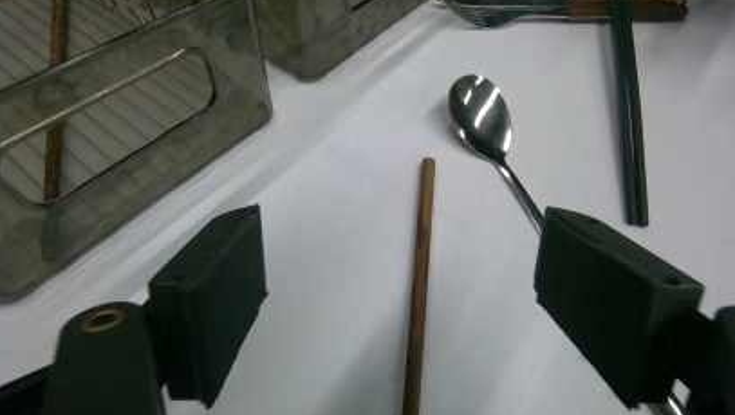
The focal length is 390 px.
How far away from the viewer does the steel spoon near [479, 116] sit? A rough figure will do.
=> From the viewpoint of this photo, the steel spoon near [479, 116] is 21 centimeters away.
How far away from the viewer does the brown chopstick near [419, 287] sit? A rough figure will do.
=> From the viewpoint of this photo, the brown chopstick near [419, 287] is 17 centimeters away.
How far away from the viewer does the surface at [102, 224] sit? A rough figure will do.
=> From the viewpoint of this photo, the surface at [102, 224] is 17 centimeters away.
